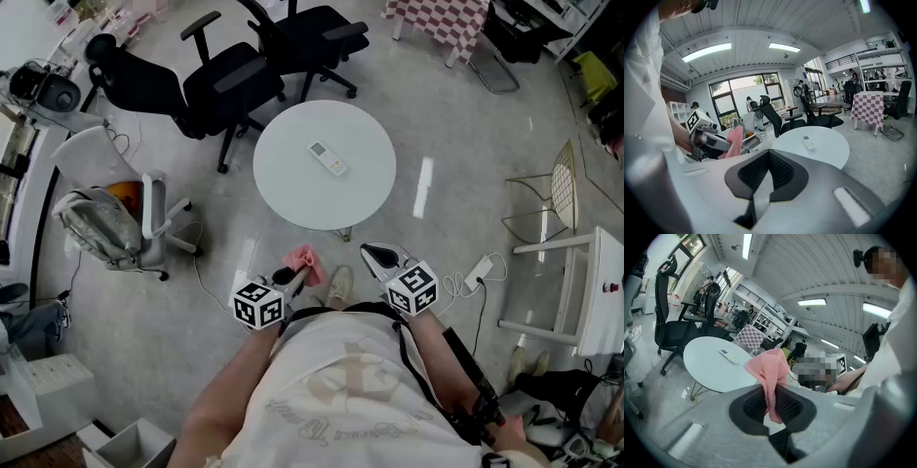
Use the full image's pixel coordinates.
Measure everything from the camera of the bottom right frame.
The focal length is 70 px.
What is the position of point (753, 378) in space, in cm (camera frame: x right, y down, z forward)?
(-10.2, 17.0, 40.8)

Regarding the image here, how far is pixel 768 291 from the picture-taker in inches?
123.96

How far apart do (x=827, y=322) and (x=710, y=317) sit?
390.4 centimetres

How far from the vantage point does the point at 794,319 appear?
3880 millimetres

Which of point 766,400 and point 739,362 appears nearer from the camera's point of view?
point 766,400

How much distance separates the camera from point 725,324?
2.80 metres

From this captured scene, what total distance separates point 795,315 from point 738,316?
10.624ft

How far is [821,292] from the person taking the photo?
1358 mm

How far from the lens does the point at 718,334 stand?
954 millimetres

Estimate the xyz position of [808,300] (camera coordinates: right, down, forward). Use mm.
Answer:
(1249, -1638, 1792)

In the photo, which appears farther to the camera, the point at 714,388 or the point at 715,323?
the point at 715,323

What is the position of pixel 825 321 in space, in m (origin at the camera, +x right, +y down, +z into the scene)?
(2.522, -1.332, 2.567)

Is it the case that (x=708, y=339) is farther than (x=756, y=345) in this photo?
No

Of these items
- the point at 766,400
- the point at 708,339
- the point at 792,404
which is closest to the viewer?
the point at 792,404

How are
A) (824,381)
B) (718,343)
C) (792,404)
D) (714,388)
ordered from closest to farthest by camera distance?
(792,404) < (824,381) < (714,388) < (718,343)

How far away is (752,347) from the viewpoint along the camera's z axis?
6.651 feet

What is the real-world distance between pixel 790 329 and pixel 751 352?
9.118ft

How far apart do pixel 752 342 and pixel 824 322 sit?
10.868 feet

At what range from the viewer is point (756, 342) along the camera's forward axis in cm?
199.8

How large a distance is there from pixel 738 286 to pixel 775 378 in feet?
20.76

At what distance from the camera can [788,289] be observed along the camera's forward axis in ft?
7.65

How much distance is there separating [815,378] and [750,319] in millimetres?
3653

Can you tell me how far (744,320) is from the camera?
297.4cm
